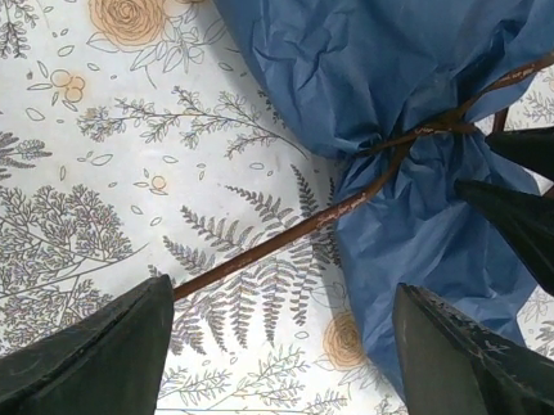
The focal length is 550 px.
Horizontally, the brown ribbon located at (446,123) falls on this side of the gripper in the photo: right
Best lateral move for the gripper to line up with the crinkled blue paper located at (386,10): right.
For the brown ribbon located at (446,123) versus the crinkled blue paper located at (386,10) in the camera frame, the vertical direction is down.
